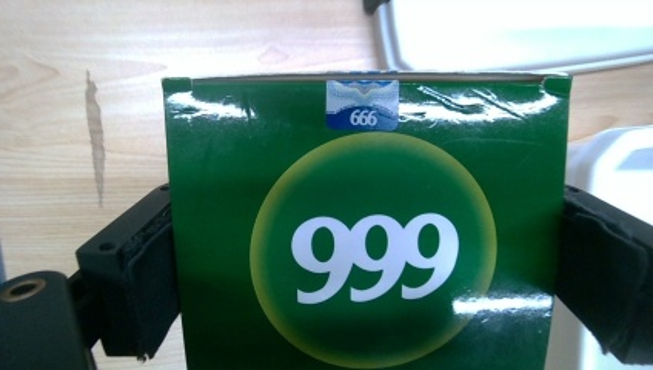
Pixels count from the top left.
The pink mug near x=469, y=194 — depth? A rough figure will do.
I'd need a view that shows the pink mug, and this one doesn't.

